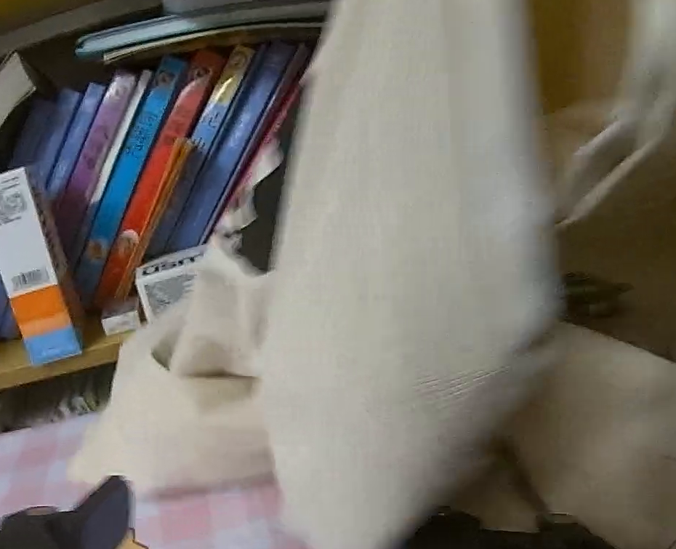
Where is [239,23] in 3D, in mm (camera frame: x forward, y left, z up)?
(360, 63, 183)

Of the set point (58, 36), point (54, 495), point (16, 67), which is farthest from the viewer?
point (58, 36)

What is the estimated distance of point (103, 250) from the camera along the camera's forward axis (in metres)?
0.413

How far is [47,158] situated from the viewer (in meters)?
0.389

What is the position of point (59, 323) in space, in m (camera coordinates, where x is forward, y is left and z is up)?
(0.348, 0.196, -0.031)

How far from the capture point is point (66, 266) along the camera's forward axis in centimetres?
38.0

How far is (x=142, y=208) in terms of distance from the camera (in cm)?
41.5

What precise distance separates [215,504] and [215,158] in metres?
0.276

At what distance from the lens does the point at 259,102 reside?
419mm

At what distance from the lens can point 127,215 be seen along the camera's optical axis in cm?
41.4

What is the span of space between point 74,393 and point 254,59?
0.320 m

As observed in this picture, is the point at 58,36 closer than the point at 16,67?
No

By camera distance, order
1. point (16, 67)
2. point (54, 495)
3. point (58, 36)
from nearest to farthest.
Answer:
point (54, 495), point (16, 67), point (58, 36)

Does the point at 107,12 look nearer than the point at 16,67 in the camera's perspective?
No

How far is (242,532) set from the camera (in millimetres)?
225

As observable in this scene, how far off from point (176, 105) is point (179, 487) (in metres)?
0.294

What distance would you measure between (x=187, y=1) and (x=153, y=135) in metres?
0.117

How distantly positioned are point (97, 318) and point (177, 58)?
0.222m

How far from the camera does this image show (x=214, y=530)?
0.228 m

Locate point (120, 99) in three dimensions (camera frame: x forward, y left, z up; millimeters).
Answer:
(390, 165, 143)

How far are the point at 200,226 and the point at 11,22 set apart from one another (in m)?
0.241

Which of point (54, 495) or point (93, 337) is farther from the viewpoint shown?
point (93, 337)

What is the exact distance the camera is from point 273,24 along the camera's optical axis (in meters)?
0.366
